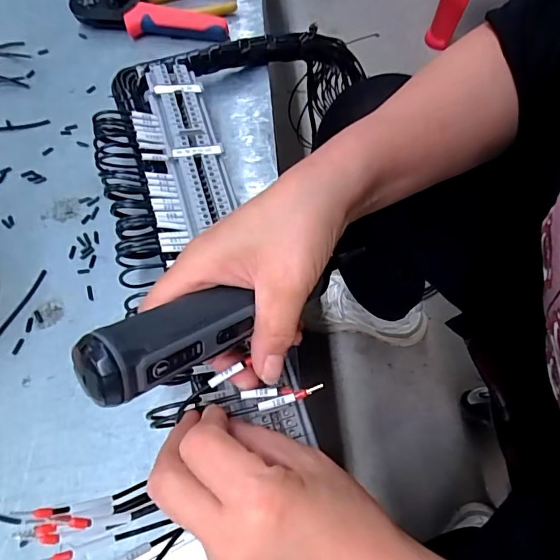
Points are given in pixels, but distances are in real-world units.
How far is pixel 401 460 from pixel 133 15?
69.3 cm

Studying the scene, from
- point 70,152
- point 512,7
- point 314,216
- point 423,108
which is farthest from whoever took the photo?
point 70,152

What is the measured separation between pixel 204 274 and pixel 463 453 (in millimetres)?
622

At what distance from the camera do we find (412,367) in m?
0.749

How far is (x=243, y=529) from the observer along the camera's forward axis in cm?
19.9

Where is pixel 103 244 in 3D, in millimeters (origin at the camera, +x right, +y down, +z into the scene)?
(-147, -30, 401)

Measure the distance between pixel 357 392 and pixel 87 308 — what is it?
1.607 ft

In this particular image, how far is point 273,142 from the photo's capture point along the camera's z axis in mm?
430

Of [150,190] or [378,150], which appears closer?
[378,150]

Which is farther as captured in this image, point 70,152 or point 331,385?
point 331,385

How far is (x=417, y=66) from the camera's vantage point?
1.081 meters

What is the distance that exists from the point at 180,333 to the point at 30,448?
0.651 feet

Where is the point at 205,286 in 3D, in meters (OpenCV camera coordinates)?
(-0.039, 0.004, 0.248)

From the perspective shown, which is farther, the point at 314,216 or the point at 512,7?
the point at 512,7

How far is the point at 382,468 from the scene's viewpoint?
0.695 meters

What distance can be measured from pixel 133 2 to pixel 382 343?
59.5 centimetres

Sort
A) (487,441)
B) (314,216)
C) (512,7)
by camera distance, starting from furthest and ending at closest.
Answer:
(487,441), (512,7), (314,216)

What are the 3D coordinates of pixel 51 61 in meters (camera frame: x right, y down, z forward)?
(-0.237, -0.230, 0.501)

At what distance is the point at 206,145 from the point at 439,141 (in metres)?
0.188

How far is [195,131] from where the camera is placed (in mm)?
378

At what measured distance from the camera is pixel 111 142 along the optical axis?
0.385 m

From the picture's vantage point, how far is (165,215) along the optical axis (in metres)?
0.357

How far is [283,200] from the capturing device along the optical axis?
24.4cm
